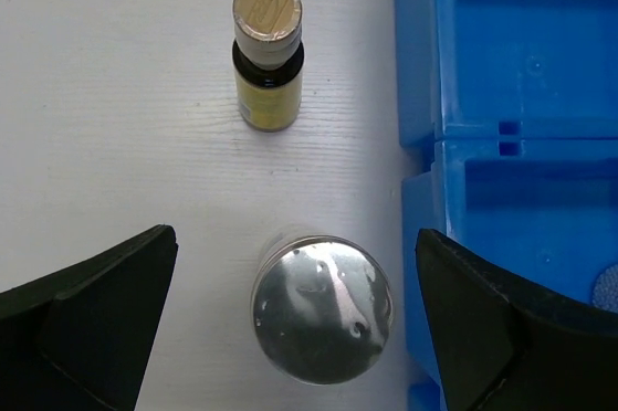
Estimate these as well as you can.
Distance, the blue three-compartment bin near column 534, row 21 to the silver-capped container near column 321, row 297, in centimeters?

30.1 centimeters

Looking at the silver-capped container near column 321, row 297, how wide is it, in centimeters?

5.6 centimeters

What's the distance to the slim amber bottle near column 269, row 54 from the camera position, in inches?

7.3 inches

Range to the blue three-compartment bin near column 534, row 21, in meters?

0.341 meters

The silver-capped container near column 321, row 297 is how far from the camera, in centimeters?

16.9 centimeters

